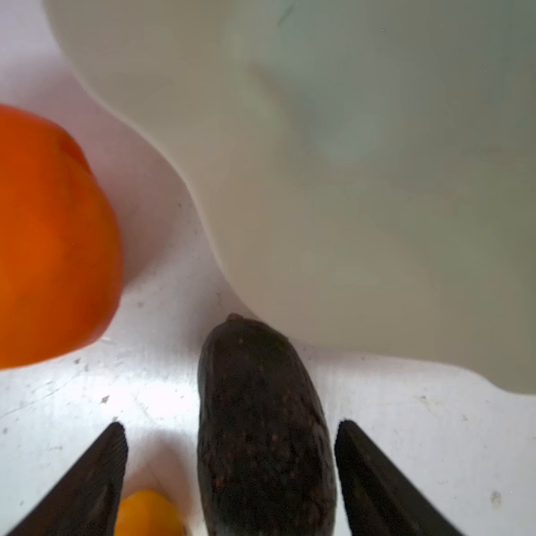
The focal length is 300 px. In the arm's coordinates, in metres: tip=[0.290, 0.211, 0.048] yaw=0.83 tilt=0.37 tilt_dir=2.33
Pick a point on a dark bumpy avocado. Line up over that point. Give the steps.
Dark bumpy avocado: pixel (265, 456)
Spot straight below the gripper: (224, 438)
Error right in the image: about 0.010 m
Error up in the image: about 0.008 m (as if seen from straight overhead; perspective puts the point's pixel below the landing spot)
Image right, in the arm's axes = (cos(yaw), sin(yaw)) = (cos(0.83), sin(0.83)) = (0.675, 0.738)
Image up, in the arm's axes = (-sin(yaw), cos(yaw)) = (-0.738, 0.675)
Move = error right * image right + error up * image up = 0.010 * (0.675, 0.738) + 0.008 * (-0.738, 0.675) = (0.001, 0.013) m
Target = tip + move = (0.290, 0.211) + (0.001, 0.013) = (0.291, 0.224) m
Distance to move = sqrt(0.001^2 + 0.013^2) = 0.013 m
Lined up before the move (within 0.02 m)? 0.013 < 0.02, so yes
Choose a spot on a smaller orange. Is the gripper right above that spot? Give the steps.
Smaller orange: pixel (147, 512)
Spot straight below the gripper: (224, 438)
Error right in the image: about -0.031 m
Error up in the image: about -0.047 m
Image right, in the arm's axes = (cos(yaw), sin(yaw)) = (cos(0.83), sin(0.83)) = (0.675, 0.738)
Image up, in the arm's axes = (-sin(yaw), cos(yaw)) = (-0.738, 0.675)
Move = error right * image right + error up * image up = -0.031 * (0.675, 0.738) + (-0.047) * (-0.738, 0.675) = (0.014, -0.055) m
Target = tip + move = (0.290, 0.211) + (0.014, -0.055) = (0.304, 0.156) m
Distance to move = sqrt(0.014^2 + (-0.055)^2) = 0.057 m
Lined up (within 0.02 m)? 0.057 >= 0.02, so no
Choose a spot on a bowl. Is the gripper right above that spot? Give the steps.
Bowl: pixel (420, 159)
Spot straight below the gripper: (224, 438)
Error right in the image: about 0.082 m
Error up in the image: about 0.088 m
Image right, in the arm's axes = (cos(yaw), sin(yaw)) = (cos(0.83), sin(0.83)) = (0.675, 0.738)
Image up, in the arm's axes = (-sin(yaw), cos(yaw)) = (-0.738, 0.675)
Move = error right * image right + error up * image up = 0.082 * (0.675, 0.738) + 0.088 * (-0.738, 0.675) = (-0.010, 0.120) m
Target = tip + move = (0.290, 0.211) + (-0.010, 0.120) = (0.280, 0.331) m
Distance to move = sqrt((-0.010)^2 + 0.120^2) = 0.120 m
Lined up (within 0.02 m)? 0.120 >= 0.02, so no
